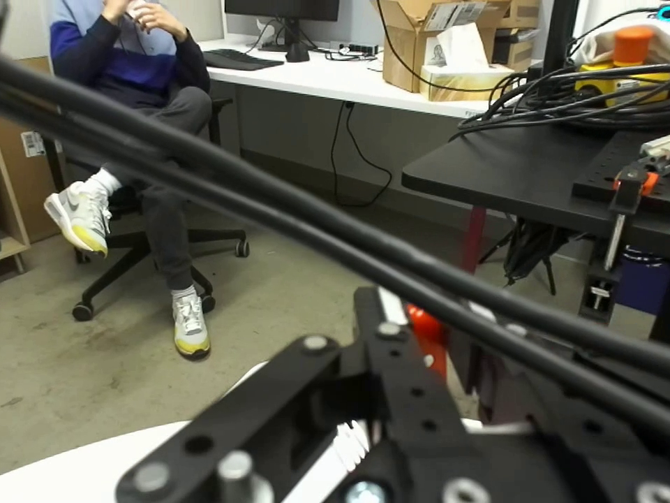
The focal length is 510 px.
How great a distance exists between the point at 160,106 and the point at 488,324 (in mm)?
1814

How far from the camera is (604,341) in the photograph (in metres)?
0.086

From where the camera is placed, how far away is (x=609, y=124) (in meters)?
0.633

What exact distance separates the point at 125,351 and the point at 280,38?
5.518 feet

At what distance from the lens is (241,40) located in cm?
263.0

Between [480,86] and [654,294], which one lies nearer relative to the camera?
[480,86]

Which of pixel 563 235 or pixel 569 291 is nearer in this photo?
pixel 563 235

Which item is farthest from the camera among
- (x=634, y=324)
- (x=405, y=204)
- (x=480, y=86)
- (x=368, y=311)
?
(x=405, y=204)

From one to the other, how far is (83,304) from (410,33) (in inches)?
53.56

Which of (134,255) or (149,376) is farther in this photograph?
(134,255)

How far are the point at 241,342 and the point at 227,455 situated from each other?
5.339 ft

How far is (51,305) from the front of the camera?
1842mm

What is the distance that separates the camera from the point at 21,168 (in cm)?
197.9

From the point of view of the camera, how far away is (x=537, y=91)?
76.1 cm

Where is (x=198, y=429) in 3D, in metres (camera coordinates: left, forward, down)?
(0.025, 0.092, 0.032)

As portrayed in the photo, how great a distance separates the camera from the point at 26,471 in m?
0.356

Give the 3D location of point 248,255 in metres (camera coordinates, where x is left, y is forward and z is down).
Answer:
(0.377, 2.206, 0.017)

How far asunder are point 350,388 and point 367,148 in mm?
2537

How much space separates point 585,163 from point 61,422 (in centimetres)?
139.8

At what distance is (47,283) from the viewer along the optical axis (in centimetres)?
197.8

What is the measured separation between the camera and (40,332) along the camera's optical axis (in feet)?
5.575

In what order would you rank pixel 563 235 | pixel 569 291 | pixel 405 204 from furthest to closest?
pixel 405 204 → pixel 569 291 → pixel 563 235

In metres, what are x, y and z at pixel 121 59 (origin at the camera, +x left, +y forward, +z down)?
(0.711, 1.685, -0.640)
